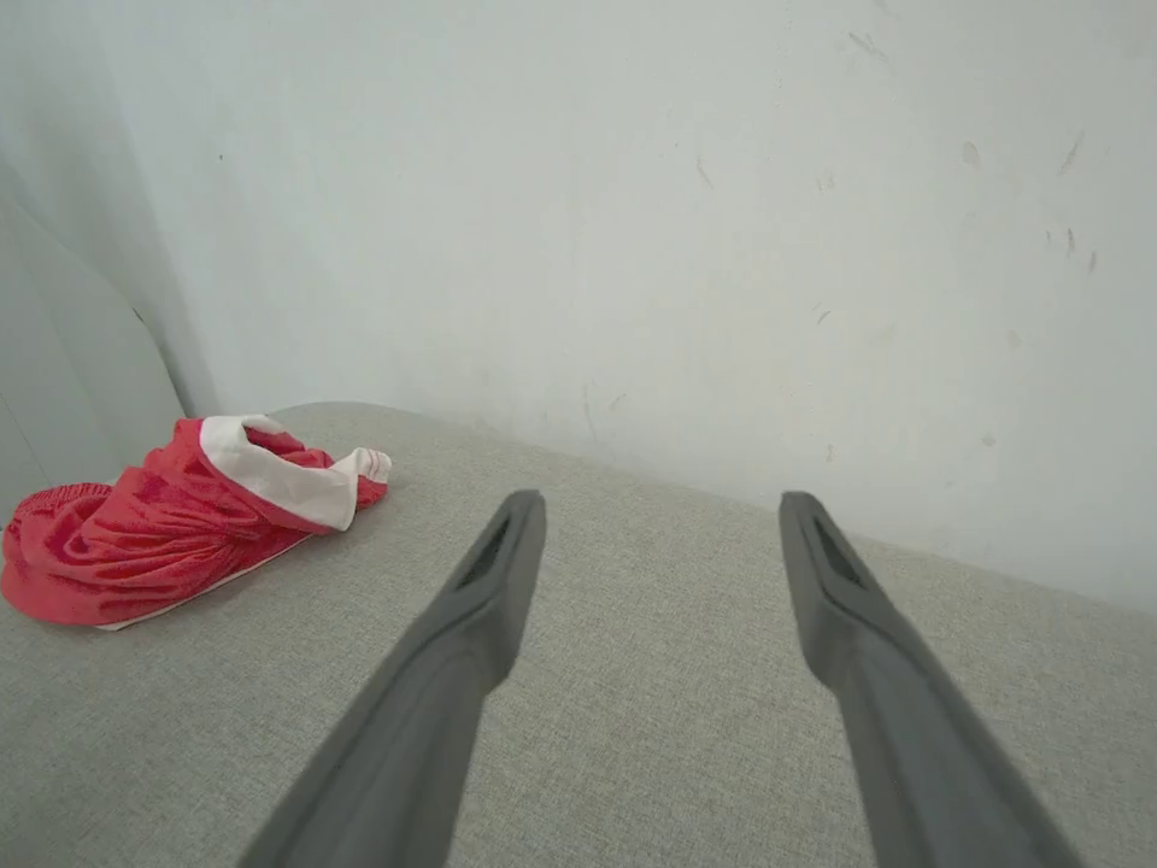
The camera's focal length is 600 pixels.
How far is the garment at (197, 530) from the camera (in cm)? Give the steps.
Real size ≈ 8.5 cm
Edges: (160, 447), (222, 584)
Size in the image = sqrt((222 - 160)^2 + (584 - 447)^2) = 150 px
Distance = focal length * real size / size in the image = 600 * 8.5 / 150 = 34.0 cm
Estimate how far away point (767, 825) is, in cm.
23.5
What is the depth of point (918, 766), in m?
0.061
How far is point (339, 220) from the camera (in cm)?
69.5
